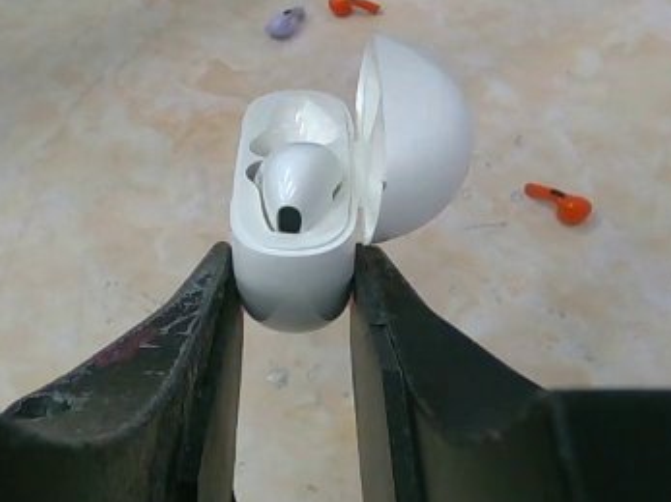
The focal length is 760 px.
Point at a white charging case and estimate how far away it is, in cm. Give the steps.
Position in the image: (405, 145)
Edge pixels: (234, 271), (436, 65)
Size in pixels = √((436 - 234)² + (271 - 65)²) = 289 px
Physical size ≈ 4.6 cm
Depth = focal length · physical size / size in pixels = 760 · 4.6 / 289 = 12.1 cm
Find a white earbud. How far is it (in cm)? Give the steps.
Position in the image: (300, 174)
Edge pixels: (300, 143), (300, 232)
Size in pixels = 232 - 143 = 89 px
Physical size ≈ 1.5 cm
Depth = focal length · physical size / size in pixels = 760 · 1.5 / 89 = 12.8 cm
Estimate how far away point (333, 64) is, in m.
0.452
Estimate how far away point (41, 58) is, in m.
0.486
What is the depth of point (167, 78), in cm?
45.9
